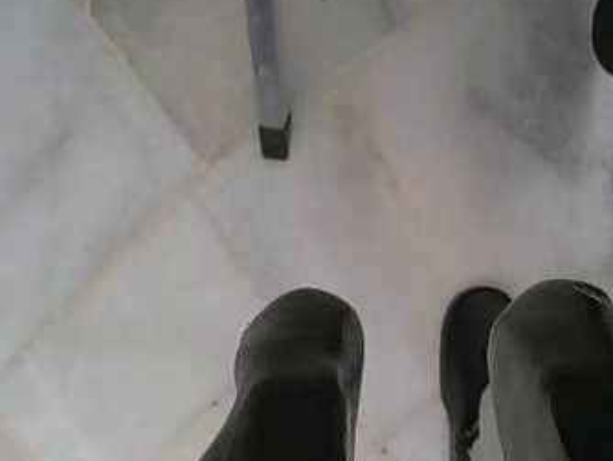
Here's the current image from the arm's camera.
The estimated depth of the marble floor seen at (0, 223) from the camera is 628 millimeters.
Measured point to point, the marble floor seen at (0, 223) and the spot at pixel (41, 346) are 107 millimeters apart.
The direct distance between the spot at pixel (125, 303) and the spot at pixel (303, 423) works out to 565 millimeters.
